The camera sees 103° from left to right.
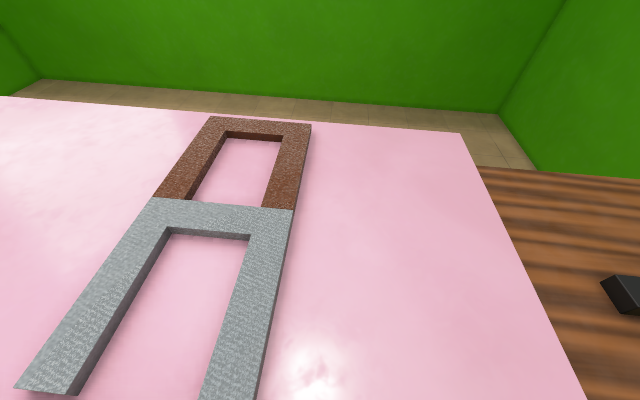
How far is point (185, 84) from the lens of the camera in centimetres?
230.2

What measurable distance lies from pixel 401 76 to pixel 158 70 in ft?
6.868

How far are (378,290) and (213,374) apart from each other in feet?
0.716

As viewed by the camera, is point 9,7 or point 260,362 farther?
point 9,7

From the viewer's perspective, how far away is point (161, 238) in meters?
0.376

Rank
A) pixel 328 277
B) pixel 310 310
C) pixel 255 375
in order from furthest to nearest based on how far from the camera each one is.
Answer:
pixel 328 277 > pixel 310 310 > pixel 255 375

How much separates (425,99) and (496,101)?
1.925 feet

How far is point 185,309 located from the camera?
0.326m

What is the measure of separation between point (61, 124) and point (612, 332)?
3.601 feet

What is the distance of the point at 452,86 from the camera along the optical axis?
209.8cm

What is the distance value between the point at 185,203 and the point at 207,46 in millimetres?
2159

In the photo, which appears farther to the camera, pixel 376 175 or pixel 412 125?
pixel 412 125

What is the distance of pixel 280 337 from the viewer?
0.309 metres

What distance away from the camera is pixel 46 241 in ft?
1.262

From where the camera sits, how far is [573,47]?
1.557 m

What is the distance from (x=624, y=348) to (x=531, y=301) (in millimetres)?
139

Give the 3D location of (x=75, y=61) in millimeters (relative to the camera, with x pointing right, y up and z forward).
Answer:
(-2155, 1221, 2239)

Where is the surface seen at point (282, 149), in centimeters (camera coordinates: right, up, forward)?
(-7.7, 10.4, 52.1)

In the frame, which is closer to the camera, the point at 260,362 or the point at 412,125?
the point at 260,362

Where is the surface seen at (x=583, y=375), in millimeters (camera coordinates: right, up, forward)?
(335, -223, 323)

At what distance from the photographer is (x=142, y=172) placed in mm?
491

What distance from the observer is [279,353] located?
29.7 cm

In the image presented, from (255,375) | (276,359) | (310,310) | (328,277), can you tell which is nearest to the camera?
(255,375)
